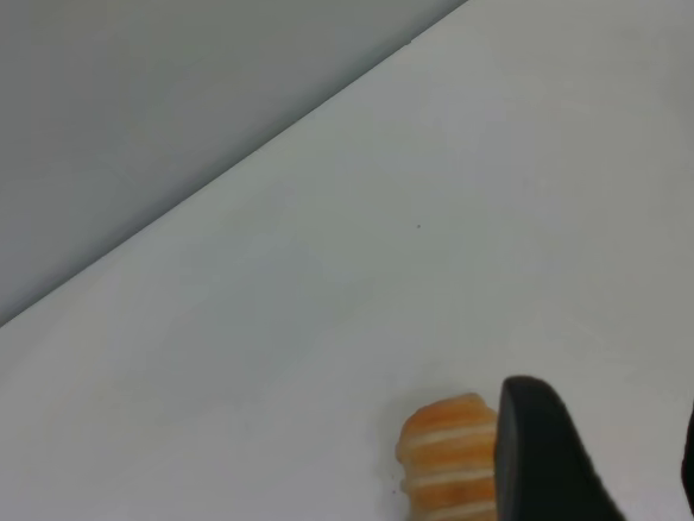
[request] Along the viewing direction, how far away is the spot at <582, 345> in inches?
[reply] 16.8
[request] How much distance separates the camera from the spot at <131, 74> in inches?
[reply] 17.6
[request] What's the depth of the spot at <430, 332> in this frame in inches?
[reply] 17.7
[request] How much distance separates the camera from the spot at <513, 289> in inches?
[reply] 17.7
[request] Distance of the spot at <531, 135> from camera < 30 inches? Reply YES or NO.
[reply] YES
[request] Depth of the spot at <194, 113> from the viewer in inches?
[reply] 19.7
[request] What's the depth to the spot at <600, 205> in inches?
[reply] 18.0
